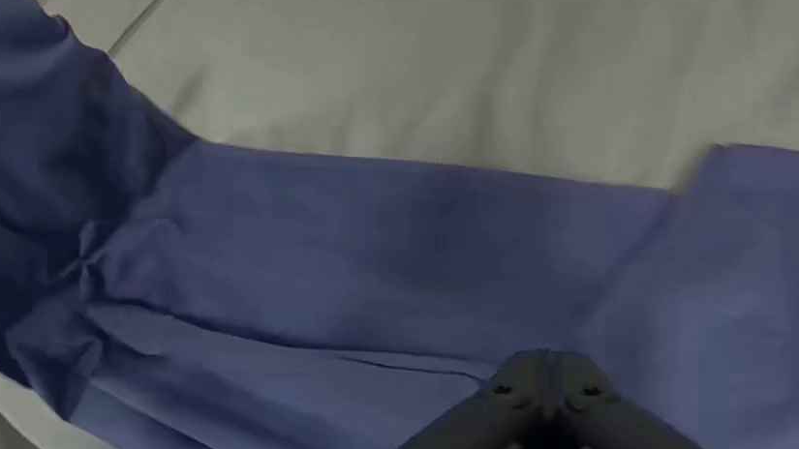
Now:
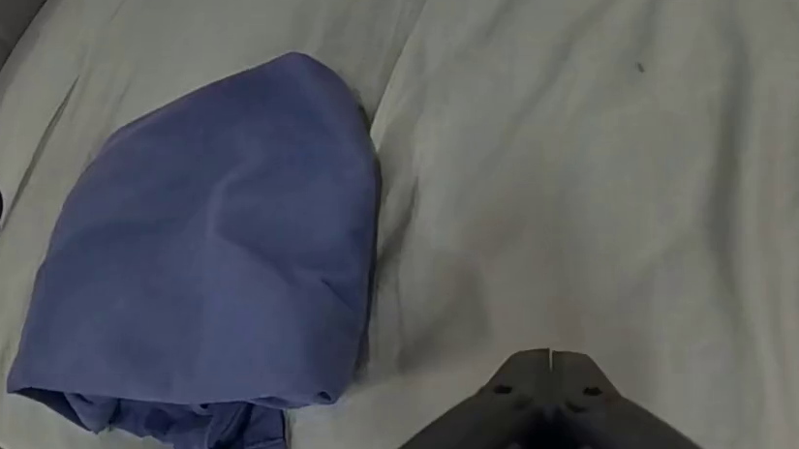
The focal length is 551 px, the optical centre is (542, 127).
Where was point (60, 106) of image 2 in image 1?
[147, 7]
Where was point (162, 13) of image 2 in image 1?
out of view
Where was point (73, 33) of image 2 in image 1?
out of view
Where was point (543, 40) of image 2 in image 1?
out of view
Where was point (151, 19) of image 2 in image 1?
out of view
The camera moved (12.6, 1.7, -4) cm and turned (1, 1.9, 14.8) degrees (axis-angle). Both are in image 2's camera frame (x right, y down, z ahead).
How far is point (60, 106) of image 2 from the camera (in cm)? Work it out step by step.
Match in image 1: (147, 7)
Lens distortion: too large to triangulate
Estimated depth ≈ 44.9 cm
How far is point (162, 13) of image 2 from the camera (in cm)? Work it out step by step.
Match in image 1: out of view, so can't triangulate
Estimated depth ≈ 46.3 cm
